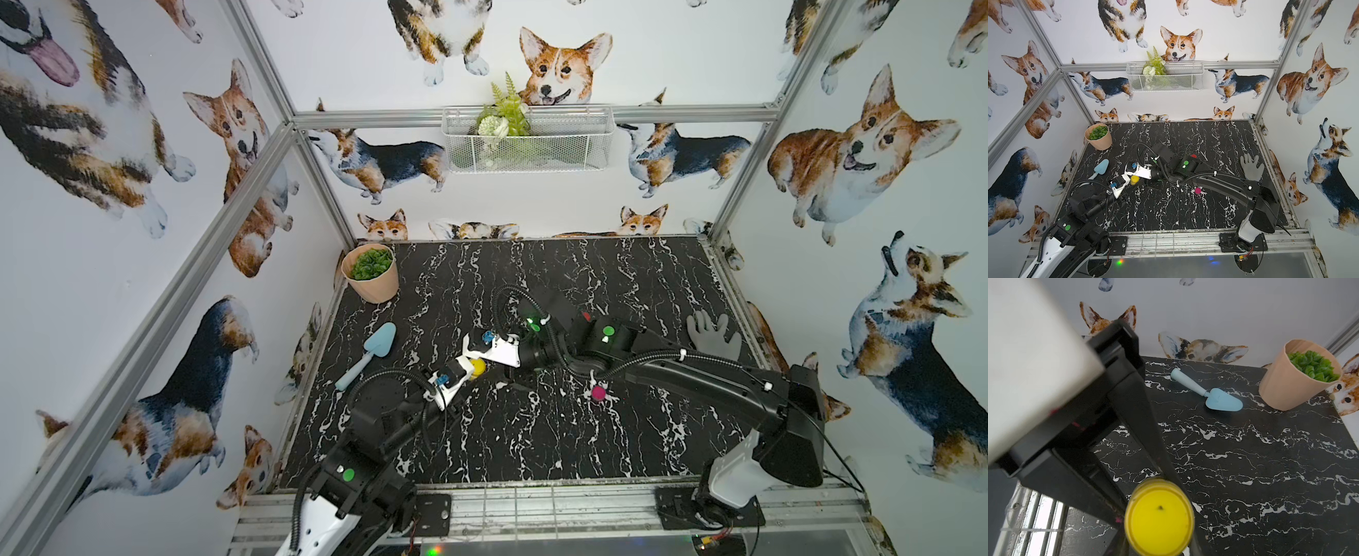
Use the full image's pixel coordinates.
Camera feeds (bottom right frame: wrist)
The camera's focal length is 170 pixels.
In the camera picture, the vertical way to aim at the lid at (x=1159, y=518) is up.
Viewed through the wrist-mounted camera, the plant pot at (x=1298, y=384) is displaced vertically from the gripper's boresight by 9 mm up.
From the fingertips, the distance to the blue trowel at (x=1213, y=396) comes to 406 mm.
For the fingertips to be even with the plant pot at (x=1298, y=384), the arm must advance 324 mm.
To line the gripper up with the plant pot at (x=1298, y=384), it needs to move 304 mm right.
